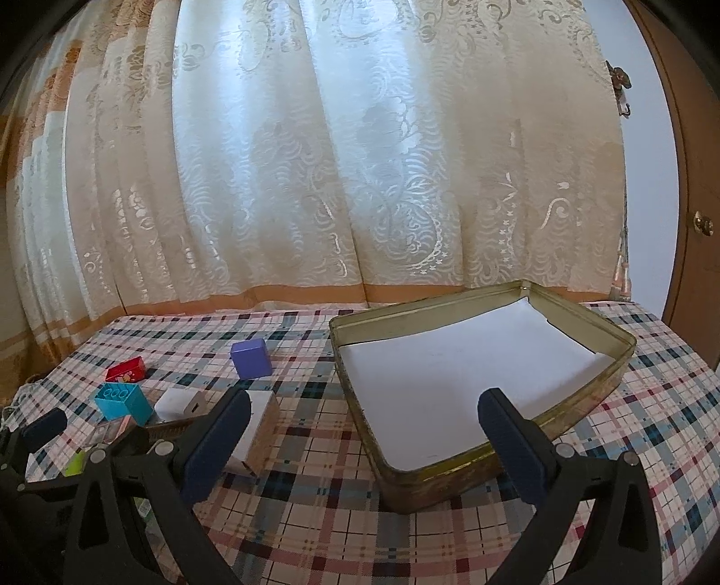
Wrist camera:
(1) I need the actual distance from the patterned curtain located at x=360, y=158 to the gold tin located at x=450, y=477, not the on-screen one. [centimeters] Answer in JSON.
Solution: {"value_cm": 36.7}
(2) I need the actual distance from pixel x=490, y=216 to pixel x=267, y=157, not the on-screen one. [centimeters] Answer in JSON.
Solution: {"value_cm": 33.4}
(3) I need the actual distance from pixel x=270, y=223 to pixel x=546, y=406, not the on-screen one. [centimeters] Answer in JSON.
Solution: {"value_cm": 42.7}
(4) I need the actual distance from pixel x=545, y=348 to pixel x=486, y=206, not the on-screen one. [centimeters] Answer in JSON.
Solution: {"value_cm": 20.4}
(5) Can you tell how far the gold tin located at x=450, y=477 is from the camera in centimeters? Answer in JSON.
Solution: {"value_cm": 12.9}
